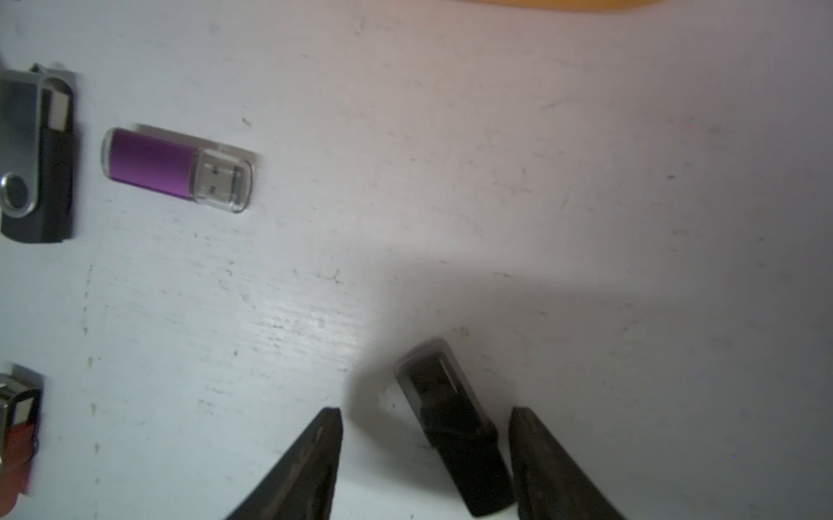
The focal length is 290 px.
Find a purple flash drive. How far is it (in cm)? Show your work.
Location: (204, 176)
Endpoints: (101, 149), (250, 187)
Span in the image = sqrt((250 - 101)^2 + (187 - 149)^2) = 154 px
True span ≈ 4.9 cm
Distance = focal length * true span / span in the image = 290 * 4.9 / 154 = 9.2 cm
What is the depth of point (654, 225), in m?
0.085
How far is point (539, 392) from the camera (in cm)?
9.4
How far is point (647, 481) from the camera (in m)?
0.093
